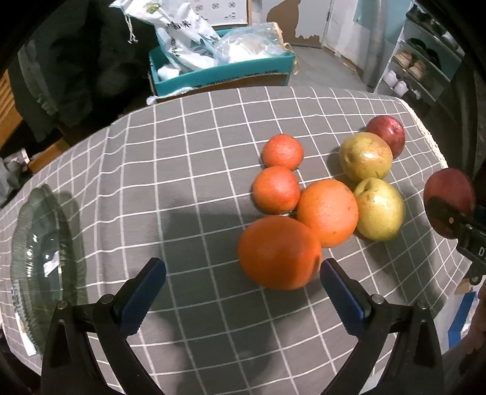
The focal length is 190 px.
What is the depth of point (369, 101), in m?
0.245
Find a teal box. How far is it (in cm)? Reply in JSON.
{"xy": [279, 65], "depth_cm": 35.8}
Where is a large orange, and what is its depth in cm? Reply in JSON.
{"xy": [279, 252], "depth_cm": 11.5}
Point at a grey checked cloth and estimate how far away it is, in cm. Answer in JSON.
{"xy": [161, 183], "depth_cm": 18.8}
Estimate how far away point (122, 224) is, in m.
0.160
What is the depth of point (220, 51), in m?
0.340
